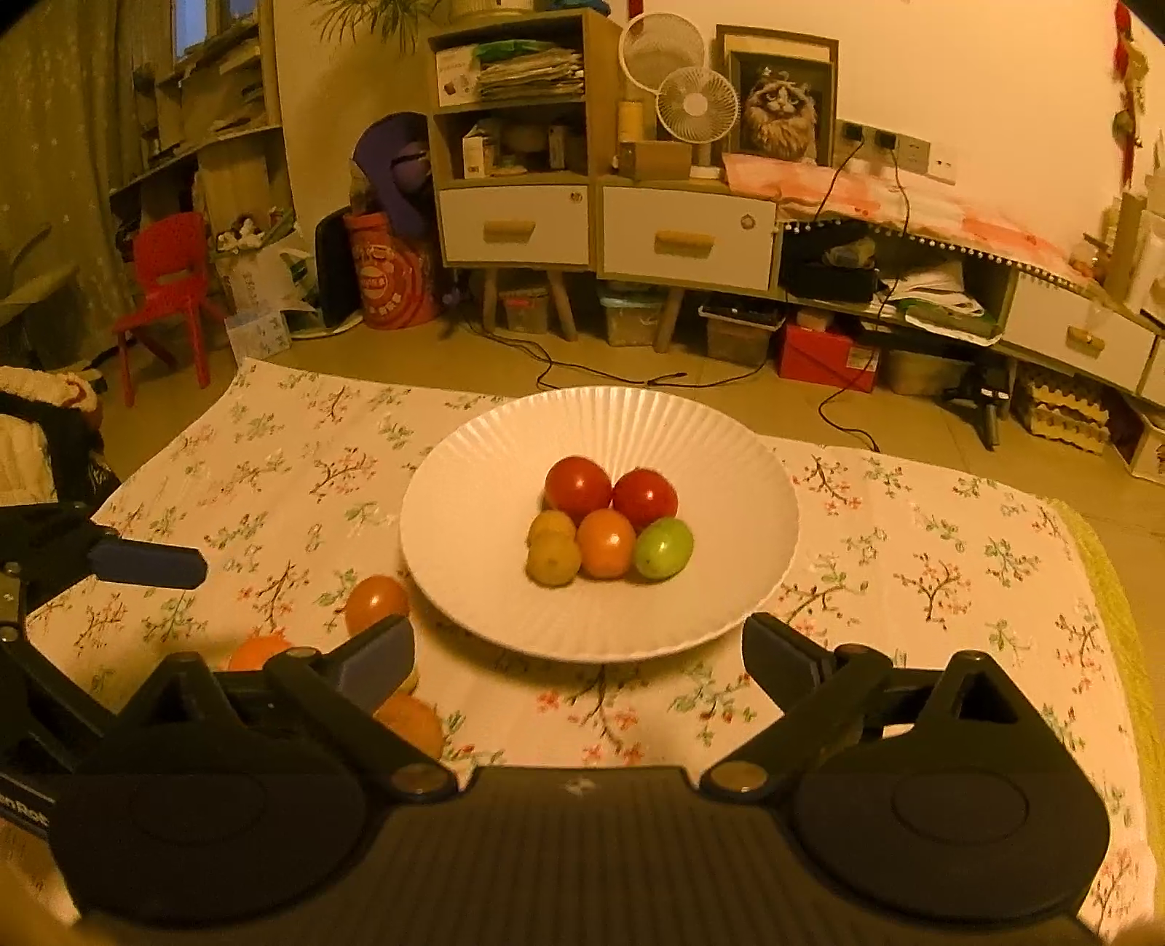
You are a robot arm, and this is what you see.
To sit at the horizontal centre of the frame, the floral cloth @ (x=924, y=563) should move left.
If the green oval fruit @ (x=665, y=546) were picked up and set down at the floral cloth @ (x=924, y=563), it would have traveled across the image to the right.
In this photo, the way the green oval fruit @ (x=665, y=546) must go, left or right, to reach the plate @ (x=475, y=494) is left.
